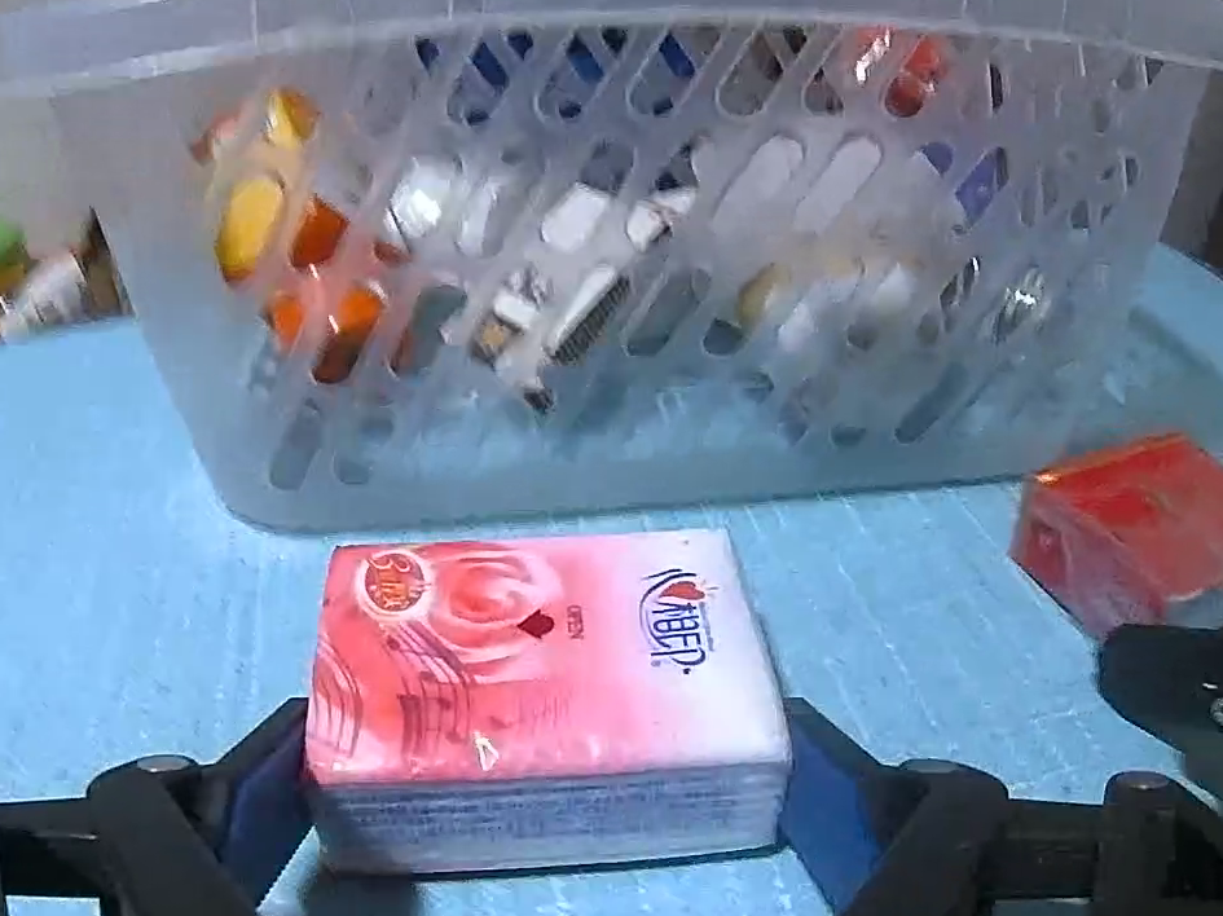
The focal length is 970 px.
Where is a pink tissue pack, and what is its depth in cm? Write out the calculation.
Pixel: (540, 687)
Opposite edges: (308, 713), (780, 693)
Size in the image = √((780 - 308)² + (713 - 693)²) = 472 px
Actual size ≈ 6.8 cm
Distance = focal length × actual size / size in the image = 970 × 6.8 / 472 = 14.0 cm
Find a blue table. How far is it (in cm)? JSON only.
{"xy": [29, 564], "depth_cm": 22.0}
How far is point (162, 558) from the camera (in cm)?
22.1
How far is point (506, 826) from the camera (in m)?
0.134
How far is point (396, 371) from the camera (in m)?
0.196
